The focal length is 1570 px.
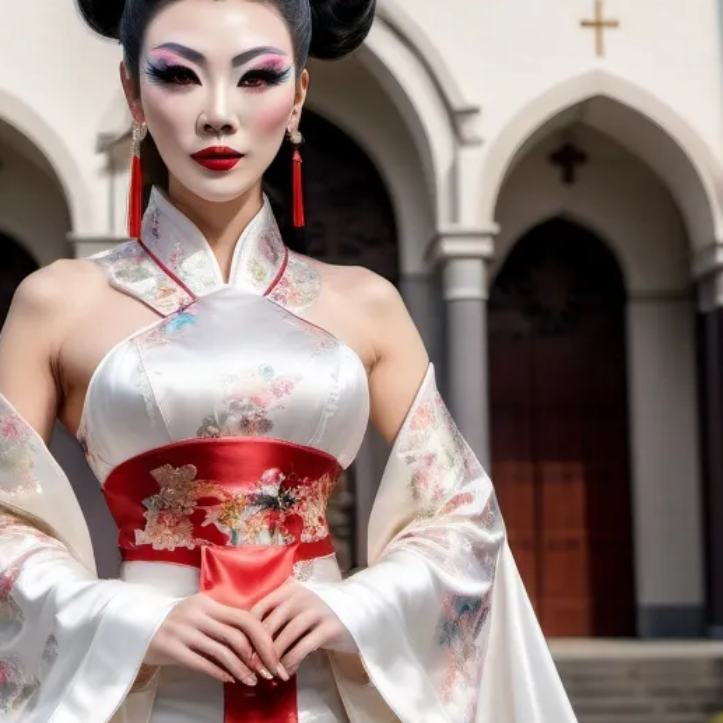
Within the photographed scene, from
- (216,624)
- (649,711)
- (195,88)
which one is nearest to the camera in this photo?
(216,624)

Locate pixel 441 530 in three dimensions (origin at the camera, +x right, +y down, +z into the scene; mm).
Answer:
(134, 285, 2670)

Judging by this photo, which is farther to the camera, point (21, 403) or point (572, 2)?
point (572, 2)

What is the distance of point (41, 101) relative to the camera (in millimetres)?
14190

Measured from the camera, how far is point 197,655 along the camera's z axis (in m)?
2.29

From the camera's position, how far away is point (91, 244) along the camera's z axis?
549 inches

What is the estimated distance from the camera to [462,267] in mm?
14366

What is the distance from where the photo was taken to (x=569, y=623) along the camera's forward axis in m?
16.2

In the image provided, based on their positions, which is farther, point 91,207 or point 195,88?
point 91,207

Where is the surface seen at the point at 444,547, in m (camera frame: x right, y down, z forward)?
(0.14, 0.31, 2.64)

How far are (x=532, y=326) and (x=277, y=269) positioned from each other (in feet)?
45.7

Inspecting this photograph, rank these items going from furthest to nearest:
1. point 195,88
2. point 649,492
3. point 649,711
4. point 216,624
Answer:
point 649,492 → point 649,711 → point 195,88 → point 216,624

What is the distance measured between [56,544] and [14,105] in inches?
479

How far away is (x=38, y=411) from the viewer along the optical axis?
103 inches

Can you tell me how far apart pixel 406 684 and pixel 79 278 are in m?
0.87

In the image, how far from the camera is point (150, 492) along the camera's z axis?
8.34 feet

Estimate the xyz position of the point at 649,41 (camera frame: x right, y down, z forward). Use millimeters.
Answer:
(2661, -2963, 14626)

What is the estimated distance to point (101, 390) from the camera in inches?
99.4

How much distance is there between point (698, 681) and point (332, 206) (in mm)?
5996

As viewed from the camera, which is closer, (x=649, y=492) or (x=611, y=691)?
(x=611, y=691)

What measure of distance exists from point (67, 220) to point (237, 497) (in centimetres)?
1392

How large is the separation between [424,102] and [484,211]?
1.13 metres

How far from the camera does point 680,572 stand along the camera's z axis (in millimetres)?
15927
